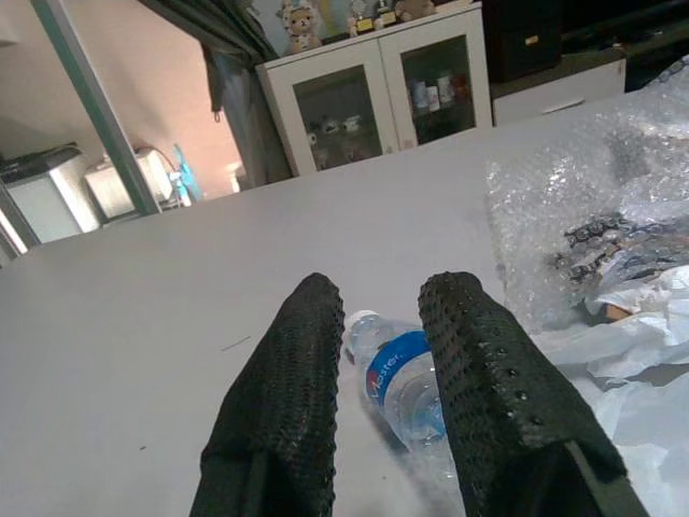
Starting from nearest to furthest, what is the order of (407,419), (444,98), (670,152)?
(407,419) < (670,152) < (444,98)

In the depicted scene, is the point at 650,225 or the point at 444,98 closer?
the point at 650,225

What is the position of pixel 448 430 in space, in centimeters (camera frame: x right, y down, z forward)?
(1.9, 3.2, 8.2)

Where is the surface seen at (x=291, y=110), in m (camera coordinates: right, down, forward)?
(-0.149, -0.388, 1.164)

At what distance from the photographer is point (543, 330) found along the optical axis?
0.245 m

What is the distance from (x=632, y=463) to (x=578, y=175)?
0.243m

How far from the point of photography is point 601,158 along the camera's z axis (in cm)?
35.3

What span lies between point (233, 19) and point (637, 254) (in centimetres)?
129.7

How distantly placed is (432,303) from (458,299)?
1.3 cm

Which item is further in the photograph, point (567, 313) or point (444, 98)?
point (444, 98)

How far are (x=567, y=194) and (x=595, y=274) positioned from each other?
105 millimetres

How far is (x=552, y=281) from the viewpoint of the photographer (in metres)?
0.269

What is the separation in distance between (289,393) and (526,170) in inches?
15.18

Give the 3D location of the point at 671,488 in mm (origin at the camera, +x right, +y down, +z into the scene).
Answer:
(121, 87, 164)

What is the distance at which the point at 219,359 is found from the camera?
0.320 metres

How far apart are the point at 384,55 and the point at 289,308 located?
3.963ft

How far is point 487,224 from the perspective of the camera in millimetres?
387

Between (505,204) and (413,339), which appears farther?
(505,204)

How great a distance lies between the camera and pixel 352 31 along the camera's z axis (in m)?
1.296

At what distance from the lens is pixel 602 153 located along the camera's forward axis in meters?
0.357

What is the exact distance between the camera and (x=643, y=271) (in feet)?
0.772

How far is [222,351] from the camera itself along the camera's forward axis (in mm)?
328

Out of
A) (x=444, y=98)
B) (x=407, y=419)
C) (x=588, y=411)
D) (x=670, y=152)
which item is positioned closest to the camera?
(x=588, y=411)
